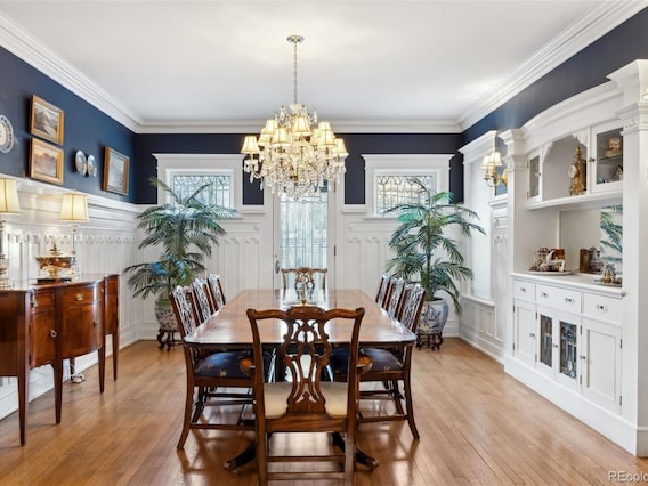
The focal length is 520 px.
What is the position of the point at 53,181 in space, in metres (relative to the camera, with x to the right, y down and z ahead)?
(-2.34, -0.53, 4.49)

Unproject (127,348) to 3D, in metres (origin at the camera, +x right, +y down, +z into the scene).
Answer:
(-2.34, 1.26, 6.20)

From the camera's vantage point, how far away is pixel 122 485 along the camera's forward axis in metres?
2.67

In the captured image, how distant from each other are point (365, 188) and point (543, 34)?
10.7 ft

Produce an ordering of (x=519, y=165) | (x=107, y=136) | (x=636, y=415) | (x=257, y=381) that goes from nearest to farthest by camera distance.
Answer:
(x=257, y=381)
(x=636, y=415)
(x=519, y=165)
(x=107, y=136)

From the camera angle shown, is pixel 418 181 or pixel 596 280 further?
pixel 418 181

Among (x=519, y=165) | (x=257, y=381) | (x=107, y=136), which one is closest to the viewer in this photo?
(x=257, y=381)

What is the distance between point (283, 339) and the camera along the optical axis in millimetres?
2683

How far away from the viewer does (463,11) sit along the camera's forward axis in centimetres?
357

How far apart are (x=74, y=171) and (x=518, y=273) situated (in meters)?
4.30

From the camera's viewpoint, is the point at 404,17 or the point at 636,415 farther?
the point at 404,17

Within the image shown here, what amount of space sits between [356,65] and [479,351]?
3.49 m

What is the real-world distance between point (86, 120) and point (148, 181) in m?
1.63

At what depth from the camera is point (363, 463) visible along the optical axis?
2902 millimetres

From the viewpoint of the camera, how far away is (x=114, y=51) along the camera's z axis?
427 cm

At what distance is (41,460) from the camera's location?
9.79ft

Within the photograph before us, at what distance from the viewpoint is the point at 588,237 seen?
14.2 feet

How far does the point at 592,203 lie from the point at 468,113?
2.63 m

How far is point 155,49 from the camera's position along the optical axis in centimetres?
422

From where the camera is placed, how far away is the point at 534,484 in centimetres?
268

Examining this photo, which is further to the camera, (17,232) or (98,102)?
(98,102)

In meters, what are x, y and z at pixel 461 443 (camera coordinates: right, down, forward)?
(0.85, 1.24, 3.25)

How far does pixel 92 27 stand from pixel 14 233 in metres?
1.62
